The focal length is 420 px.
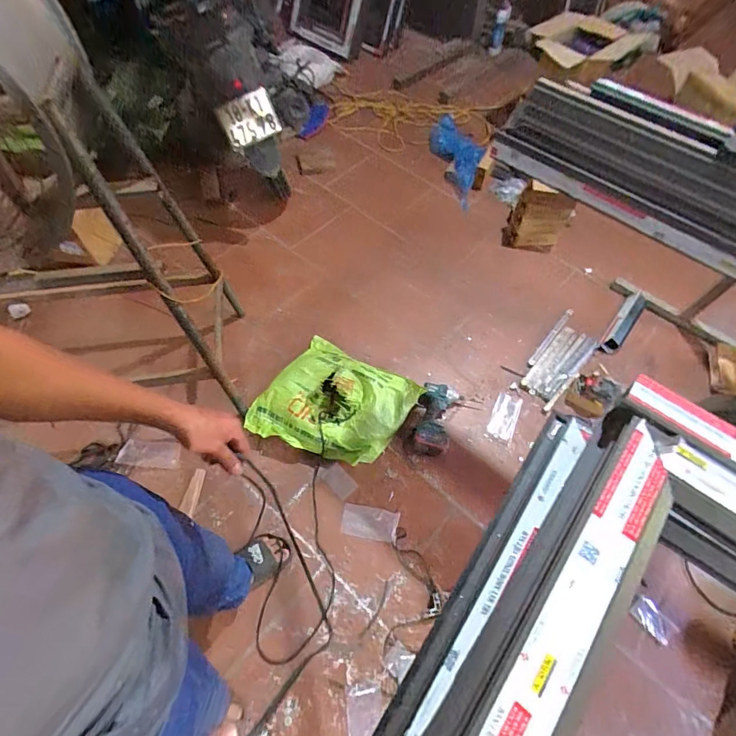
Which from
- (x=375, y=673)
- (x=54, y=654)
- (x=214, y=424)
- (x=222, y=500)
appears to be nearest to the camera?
(x=54, y=654)

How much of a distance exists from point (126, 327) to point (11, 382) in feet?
3.873

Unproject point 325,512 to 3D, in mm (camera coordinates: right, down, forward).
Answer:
(-132, 446, 1286)

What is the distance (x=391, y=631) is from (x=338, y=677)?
0.174 metres

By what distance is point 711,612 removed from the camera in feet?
3.903

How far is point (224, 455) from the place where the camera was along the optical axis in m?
0.602

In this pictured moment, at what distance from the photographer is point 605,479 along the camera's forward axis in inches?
17.73

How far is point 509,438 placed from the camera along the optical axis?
1451 millimetres

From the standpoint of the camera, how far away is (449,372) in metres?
1.579

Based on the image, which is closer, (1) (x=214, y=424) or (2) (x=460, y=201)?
(1) (x=214, y=424)

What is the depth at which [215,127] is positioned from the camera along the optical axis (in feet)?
5.508

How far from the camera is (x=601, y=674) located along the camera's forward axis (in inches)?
43.41

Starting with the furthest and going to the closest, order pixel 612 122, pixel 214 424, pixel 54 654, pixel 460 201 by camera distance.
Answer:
pixel 460 201 > pixel 612 122 > pixel 214 424 > pixel 54 654

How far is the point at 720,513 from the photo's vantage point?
17.17 inches

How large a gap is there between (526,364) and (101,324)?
1.564 m

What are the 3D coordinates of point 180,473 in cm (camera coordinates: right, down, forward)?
(-58.8, 33.3, 130.6)

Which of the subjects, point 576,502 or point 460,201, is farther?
point 460,201

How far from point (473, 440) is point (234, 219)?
1.330m

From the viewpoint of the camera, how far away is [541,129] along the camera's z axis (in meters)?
0.795

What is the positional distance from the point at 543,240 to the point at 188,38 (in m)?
1.570

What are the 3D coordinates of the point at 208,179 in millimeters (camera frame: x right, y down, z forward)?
(-693, -819, 1810)

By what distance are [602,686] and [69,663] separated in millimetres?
1320
